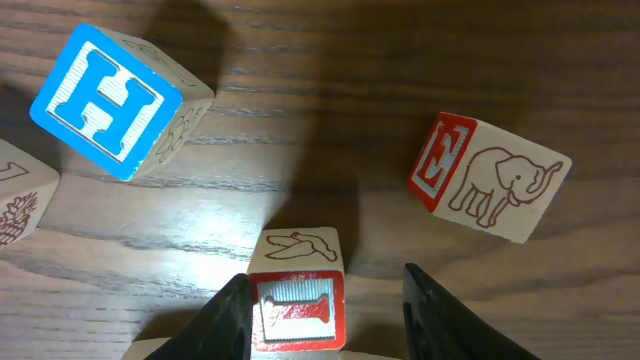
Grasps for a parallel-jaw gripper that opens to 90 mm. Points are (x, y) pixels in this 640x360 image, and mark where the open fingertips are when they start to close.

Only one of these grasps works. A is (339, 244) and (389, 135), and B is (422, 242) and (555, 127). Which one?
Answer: B

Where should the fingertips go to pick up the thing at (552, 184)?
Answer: [[453, 234], [514, 106]]

